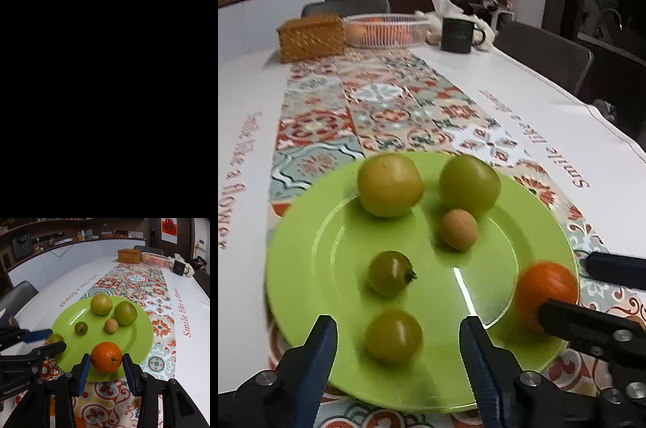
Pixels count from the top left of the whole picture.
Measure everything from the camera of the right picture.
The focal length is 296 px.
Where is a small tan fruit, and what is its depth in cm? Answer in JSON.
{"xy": [458, 228], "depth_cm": 20.0}
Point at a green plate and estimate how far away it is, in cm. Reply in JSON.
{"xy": [305, 252], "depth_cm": 19.8}
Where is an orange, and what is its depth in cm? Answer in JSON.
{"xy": [543, 293], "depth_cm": 13.8}
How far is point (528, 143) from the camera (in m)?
0.334
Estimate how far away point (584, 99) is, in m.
1.680
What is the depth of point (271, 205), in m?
0.252
